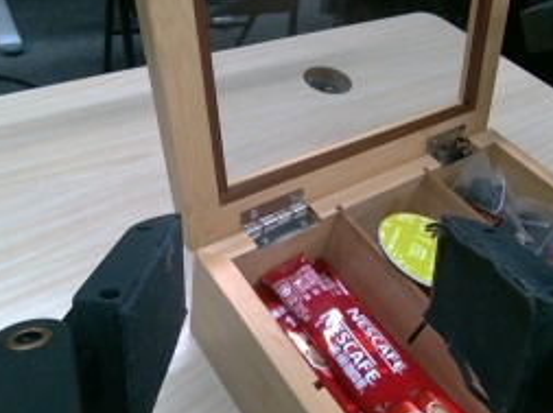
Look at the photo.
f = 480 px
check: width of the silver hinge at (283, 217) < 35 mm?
Yep
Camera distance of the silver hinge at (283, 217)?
Approximately 238 mm
